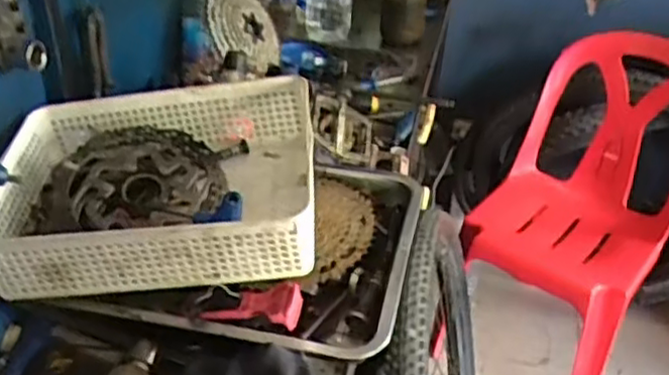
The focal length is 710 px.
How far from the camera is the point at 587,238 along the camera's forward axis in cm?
167.3

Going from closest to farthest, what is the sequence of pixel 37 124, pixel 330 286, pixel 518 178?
pixel 330 286
pixel 37 124
pixel 518 178

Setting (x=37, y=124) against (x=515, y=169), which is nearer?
(x=37, y=124)

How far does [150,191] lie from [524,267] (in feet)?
3.327

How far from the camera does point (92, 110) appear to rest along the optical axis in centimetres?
81.1

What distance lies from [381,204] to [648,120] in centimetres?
106.7

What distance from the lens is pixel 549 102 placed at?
69.20 inches

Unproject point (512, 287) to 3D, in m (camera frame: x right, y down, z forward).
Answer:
(0.518, 0.293, 2.092)

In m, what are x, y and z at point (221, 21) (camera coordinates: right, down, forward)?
(-0.181, -0.266, 1.136)

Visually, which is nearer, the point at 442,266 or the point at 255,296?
the point at 255,296

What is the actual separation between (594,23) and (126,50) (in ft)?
4.504

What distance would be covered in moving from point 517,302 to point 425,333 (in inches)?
41.90

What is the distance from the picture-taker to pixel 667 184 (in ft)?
6.069

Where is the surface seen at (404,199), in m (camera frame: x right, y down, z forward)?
(0.081, 0.014, 0.832)

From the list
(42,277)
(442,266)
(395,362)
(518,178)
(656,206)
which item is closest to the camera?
(42,277)

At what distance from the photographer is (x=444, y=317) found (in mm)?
1472

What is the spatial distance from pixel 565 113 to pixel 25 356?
4.783ft

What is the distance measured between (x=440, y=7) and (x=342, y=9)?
28.9 centimetres

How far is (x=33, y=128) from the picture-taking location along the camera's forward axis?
81.3 cm

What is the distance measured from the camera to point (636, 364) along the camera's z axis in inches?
68.54

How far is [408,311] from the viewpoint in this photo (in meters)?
1.068

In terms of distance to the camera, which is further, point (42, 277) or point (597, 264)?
point (597, 264)

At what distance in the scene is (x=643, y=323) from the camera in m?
1.765
